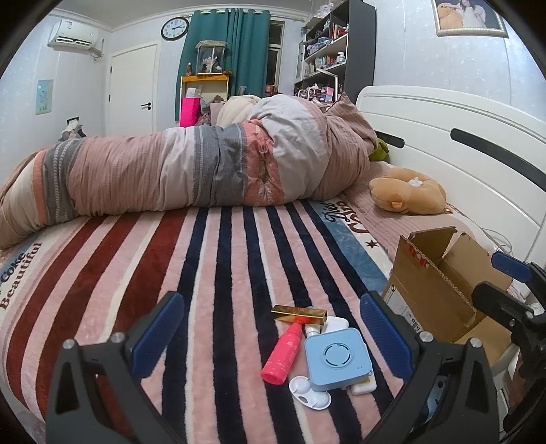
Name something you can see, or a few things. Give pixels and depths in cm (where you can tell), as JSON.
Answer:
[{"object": "gold lipstick box", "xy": [300, 314], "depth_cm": 29.3}, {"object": "rolled duvet", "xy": [191, 171], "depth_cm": 51.9}, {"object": "pink bottle", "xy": [283, 355], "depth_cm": 23.7}, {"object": "open cardboard box", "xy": [440, 290], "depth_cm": 17.3}, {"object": "brown plush toy", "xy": [408, 191], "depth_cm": 50.5}, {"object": "white headboard", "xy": [461, 137]}]

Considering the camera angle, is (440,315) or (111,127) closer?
(440,315)

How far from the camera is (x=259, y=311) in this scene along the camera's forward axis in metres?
0.326

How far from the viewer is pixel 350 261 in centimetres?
46.1

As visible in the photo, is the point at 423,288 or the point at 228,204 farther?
the point at 228,204

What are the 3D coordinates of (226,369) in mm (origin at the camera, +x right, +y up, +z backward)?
(-62, -185, -232)

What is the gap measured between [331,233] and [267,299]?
0.969ft

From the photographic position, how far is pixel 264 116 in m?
0.595

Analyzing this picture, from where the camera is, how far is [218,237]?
1.660 ft

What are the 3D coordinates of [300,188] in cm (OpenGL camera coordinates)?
(8.7, 13.3, -63.9)

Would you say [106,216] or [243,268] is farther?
[106,216]

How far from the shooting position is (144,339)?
0.063 m

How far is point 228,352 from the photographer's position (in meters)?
0.255

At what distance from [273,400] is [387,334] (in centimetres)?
21.3

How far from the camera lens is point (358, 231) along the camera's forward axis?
22.81 inches

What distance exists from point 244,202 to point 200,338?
1.471 feet

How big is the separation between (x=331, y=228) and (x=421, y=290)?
1.277 ft

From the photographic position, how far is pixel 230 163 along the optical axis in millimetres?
558
